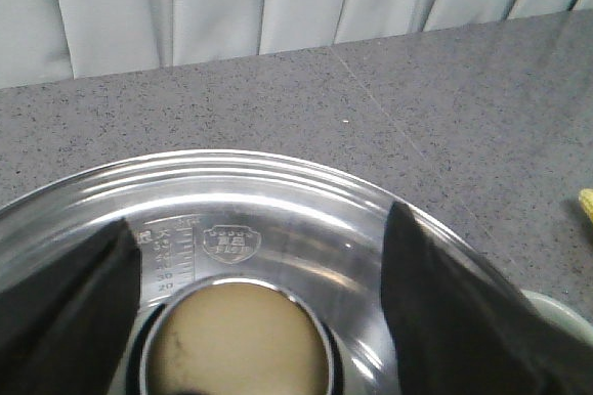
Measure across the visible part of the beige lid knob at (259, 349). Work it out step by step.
Physical size ≈ 3.8 cm
Opposite edges: (151, 349), (324, 349)
Apparent size = 324 − 151 = 173 px
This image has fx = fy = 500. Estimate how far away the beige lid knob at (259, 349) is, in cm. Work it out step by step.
Distance = focal length × physical size / apparent size = 500 × 3.8 / 173 = 11.0 cm
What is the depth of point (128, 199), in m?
0.211
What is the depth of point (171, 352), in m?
0.108
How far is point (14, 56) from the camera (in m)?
0.438
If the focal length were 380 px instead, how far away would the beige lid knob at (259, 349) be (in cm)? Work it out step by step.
Distance = focal length × physical size / apparent size = 380 × 3.8 / 173 = 8.3 cm
